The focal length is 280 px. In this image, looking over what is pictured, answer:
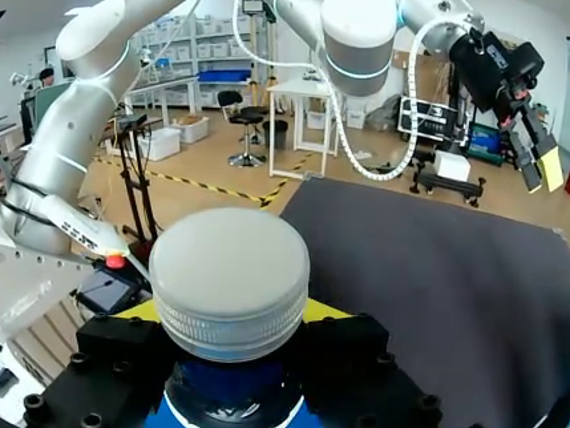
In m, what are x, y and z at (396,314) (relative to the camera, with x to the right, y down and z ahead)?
(0.135, 0.119, 0.301)

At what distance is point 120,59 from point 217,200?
5.316ft

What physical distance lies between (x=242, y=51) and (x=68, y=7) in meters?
3.324

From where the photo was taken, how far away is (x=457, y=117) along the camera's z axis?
76.13 inches

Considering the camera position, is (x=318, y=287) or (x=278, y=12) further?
(x=278, y=12)

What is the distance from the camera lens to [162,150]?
2524 millimetres

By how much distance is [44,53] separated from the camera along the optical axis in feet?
10.588

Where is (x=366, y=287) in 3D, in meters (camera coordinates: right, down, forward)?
(0.104, 0.093, 0.338)

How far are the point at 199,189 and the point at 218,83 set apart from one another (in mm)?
2506

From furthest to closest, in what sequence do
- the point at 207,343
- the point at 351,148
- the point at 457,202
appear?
the point at 351,148 → the point at 457,202 → the point at 207,343

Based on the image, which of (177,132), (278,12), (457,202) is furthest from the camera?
(177,132)

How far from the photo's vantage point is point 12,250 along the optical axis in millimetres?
237

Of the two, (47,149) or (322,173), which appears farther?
(322,173)

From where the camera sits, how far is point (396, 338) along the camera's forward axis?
0.272 m

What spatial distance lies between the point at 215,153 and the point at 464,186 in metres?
2.363

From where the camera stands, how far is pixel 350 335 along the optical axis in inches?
3.20

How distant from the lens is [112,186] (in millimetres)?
2065

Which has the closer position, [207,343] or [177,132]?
[207,343]

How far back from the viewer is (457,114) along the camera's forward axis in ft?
6.307

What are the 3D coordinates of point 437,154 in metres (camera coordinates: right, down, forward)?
(1.379, -0.493, 2.205)

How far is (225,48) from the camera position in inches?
141.47

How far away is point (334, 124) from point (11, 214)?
2.872 metres

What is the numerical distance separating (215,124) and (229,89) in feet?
2.384
